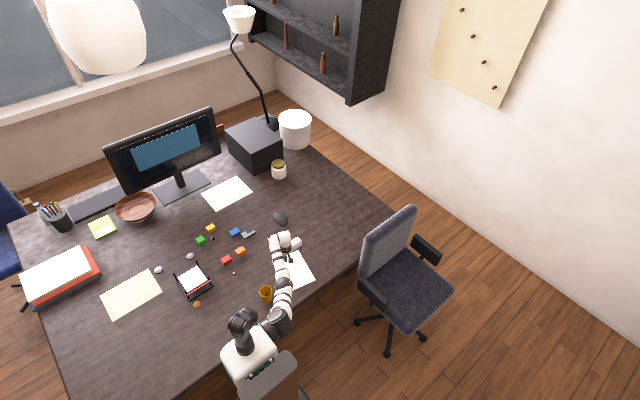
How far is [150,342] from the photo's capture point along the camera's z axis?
1.866m

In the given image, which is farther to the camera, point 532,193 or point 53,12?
point 532,193

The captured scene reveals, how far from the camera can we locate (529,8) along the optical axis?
85.79 inches

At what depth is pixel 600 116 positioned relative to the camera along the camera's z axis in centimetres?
220.2

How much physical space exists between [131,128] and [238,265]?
2609 millimetres

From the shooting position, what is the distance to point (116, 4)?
58.90 inches

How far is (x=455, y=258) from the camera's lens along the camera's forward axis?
3190 millimetres

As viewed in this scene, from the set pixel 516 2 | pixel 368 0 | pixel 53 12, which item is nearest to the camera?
pixel 53 12

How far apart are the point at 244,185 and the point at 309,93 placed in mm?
2197

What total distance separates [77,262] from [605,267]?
11.477 ft

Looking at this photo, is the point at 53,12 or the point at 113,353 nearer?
the point at 53,12

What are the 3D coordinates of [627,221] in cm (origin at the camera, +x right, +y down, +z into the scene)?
(200.0, 14.0, 236.0)

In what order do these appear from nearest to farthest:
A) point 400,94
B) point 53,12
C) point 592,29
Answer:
point 53,12
point 592,29
point 400,94

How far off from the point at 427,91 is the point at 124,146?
235.4 cm

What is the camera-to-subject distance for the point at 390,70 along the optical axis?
329.0 cm

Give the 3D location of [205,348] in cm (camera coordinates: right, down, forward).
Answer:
(-58.5, 75.9, 185.5)

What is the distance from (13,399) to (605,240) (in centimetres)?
409.3

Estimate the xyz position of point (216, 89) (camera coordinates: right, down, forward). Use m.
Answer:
(-1.240, -1.324, 4.347)

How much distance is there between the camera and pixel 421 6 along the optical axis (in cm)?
276.5

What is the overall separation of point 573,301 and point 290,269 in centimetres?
239.8

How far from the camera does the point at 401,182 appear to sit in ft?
12.511

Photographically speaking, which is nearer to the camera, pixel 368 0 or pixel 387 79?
pixel 368 0

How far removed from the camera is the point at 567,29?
6.970 feet
